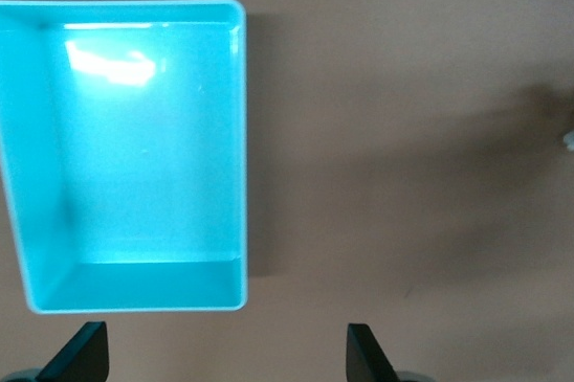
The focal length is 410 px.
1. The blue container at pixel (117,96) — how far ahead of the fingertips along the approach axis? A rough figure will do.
33 centimeters.
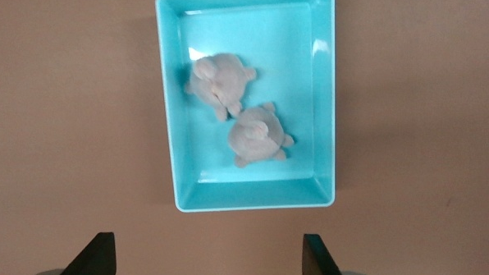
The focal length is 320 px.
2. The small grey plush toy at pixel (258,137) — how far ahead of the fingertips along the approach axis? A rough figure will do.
31 centimeters.
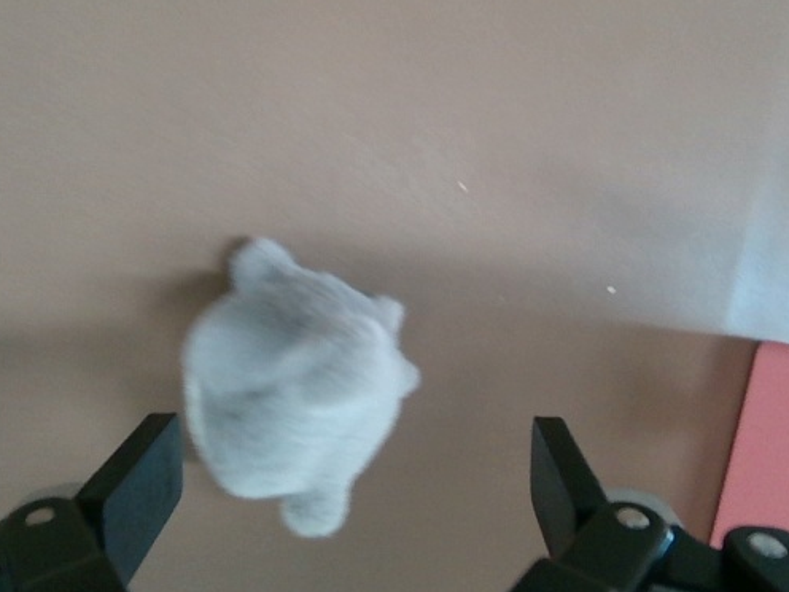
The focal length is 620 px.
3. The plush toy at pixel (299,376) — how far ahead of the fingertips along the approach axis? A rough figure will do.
3 centimeters.
